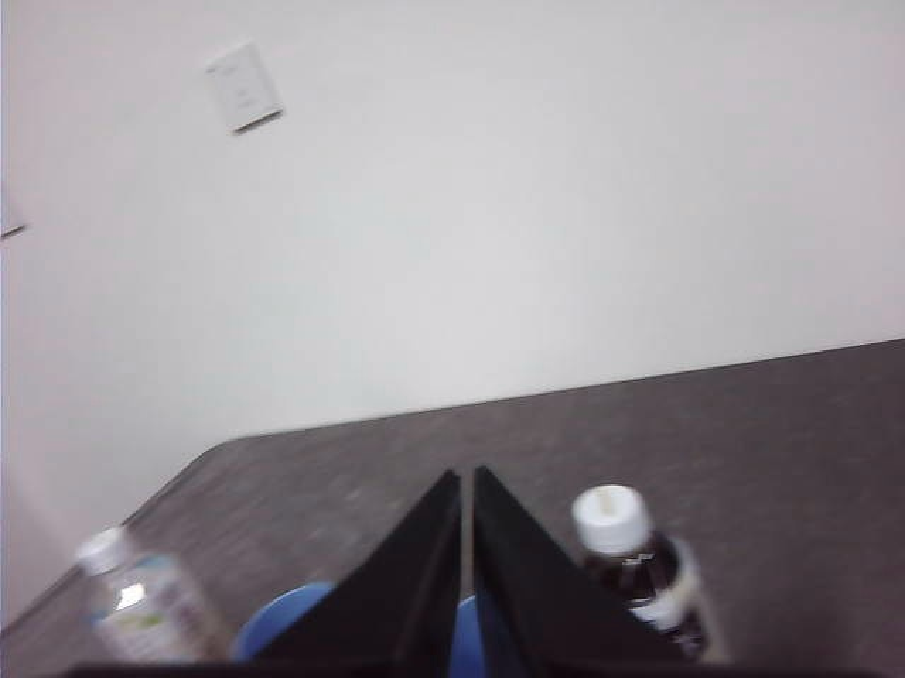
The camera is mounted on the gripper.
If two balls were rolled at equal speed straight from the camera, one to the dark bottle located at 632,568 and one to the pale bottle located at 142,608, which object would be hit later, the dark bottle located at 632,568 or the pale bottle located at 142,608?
the pale bottle
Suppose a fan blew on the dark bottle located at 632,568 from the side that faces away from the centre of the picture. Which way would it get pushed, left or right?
left
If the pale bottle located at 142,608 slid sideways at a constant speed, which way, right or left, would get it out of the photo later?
right
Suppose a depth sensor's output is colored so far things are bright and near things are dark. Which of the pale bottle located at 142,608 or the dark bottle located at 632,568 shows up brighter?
the pale bottle
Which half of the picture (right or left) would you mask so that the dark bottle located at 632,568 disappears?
right
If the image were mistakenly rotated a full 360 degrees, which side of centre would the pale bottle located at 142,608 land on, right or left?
left
